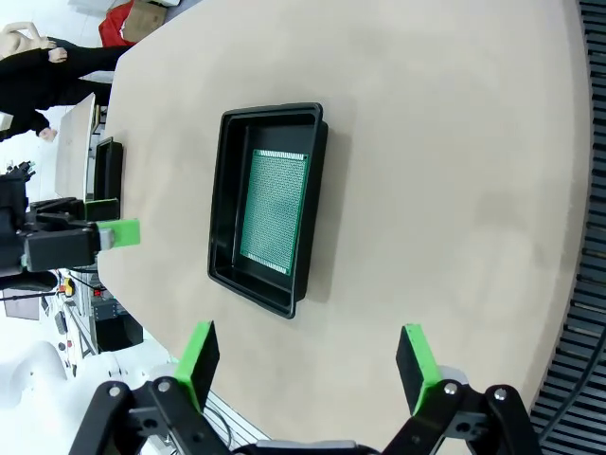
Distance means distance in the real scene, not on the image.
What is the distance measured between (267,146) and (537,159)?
0.851 feet

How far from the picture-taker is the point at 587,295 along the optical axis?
152mm

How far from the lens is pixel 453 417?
3.06 inches

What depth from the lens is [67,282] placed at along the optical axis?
1.62 metres

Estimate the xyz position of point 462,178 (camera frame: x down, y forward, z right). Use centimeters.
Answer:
(-4.2, 22.6, 11.5)

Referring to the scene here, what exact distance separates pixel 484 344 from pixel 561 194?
4.75 inches

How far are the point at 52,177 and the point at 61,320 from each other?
1.36m

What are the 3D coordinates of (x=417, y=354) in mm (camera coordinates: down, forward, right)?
(42, 109, 40)

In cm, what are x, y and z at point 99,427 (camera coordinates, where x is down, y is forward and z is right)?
(5.2, 7.0, -5.5)

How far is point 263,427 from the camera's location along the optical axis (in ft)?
1.25

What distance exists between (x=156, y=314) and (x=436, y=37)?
577mm

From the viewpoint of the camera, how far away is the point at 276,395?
0.36m

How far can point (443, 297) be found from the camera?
0.784 ft

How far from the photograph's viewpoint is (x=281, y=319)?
35.0 cm

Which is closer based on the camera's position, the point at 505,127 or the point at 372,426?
the point at 505,127

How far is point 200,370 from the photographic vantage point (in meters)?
0.11

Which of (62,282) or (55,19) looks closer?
(62,282)

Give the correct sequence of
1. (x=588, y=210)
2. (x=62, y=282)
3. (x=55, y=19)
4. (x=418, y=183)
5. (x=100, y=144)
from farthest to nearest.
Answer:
(x=55, y=19) > (x=62, y=282) > (x=100, y=144) > (x=418, y=183) > (x=588, y=210)

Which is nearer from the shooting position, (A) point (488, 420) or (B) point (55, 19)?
(A) point (488, 420)

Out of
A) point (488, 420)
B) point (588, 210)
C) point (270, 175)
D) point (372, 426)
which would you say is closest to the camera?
point (488, 420)

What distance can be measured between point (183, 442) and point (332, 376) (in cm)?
26.1

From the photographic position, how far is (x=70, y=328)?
65.22 inches

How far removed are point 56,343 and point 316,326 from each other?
278.2cm
